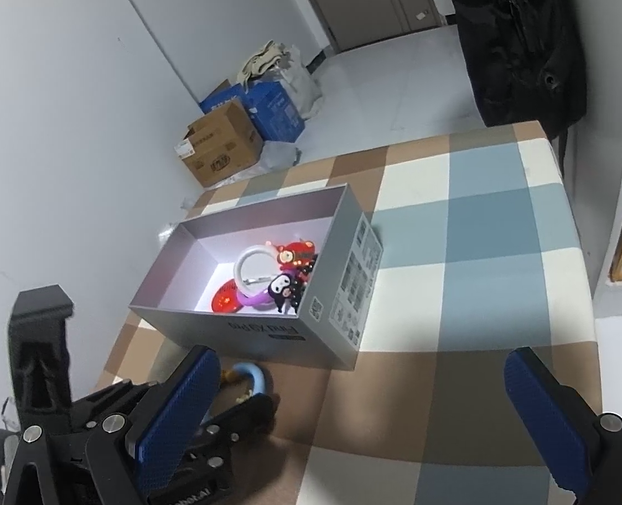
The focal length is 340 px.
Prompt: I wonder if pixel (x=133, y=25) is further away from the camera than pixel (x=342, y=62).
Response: No

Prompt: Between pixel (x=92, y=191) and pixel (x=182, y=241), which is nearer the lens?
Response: Pixel (x=182, y=241), it seems.

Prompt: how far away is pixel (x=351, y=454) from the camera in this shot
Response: Roughly 158 mm from the viewpoint.

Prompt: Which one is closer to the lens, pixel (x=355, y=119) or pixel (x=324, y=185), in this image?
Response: pixel (x=324, y=185)

